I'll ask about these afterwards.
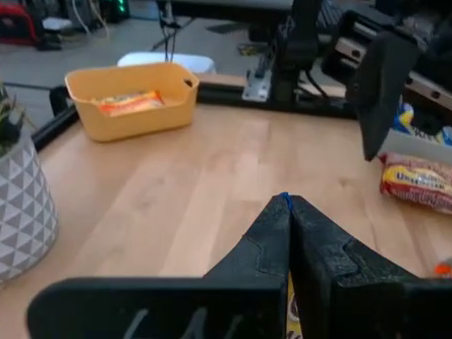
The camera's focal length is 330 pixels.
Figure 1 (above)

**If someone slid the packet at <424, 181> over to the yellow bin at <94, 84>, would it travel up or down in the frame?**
Up

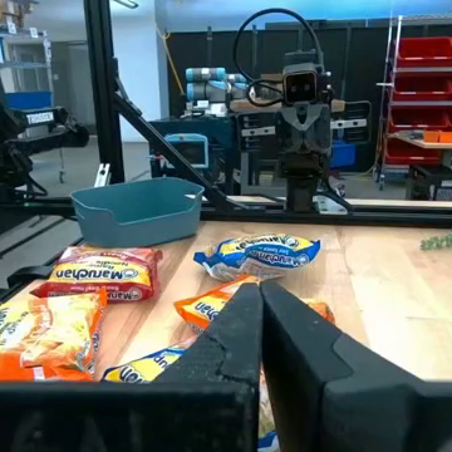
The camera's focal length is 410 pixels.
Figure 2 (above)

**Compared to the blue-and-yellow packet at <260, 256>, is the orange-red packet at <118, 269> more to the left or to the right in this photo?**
Left

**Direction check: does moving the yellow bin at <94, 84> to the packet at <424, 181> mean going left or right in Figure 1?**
Right

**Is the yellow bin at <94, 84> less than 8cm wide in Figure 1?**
No

